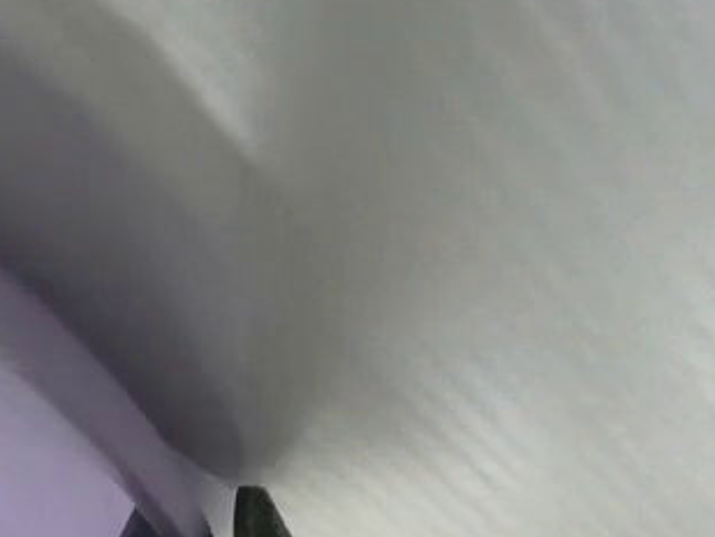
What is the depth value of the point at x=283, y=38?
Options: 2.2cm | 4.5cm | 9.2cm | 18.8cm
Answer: 9.2cm
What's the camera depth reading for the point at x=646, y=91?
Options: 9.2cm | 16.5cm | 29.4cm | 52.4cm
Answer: 9.2cm
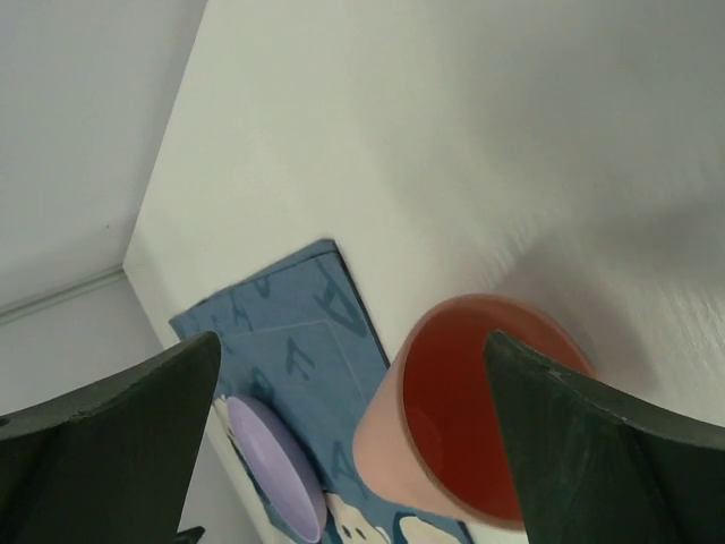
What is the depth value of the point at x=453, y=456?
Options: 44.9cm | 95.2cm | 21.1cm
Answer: 21.1cm
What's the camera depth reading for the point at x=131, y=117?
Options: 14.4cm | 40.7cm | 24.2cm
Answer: 40.7cm
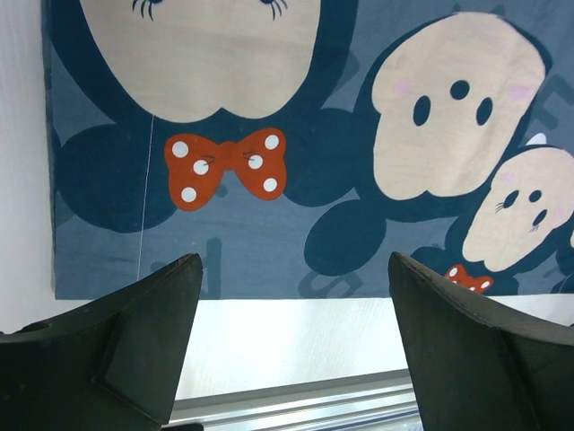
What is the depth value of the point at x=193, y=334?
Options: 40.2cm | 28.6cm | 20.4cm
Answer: 28.6cm
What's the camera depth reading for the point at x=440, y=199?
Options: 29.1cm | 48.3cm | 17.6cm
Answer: 29.1cm
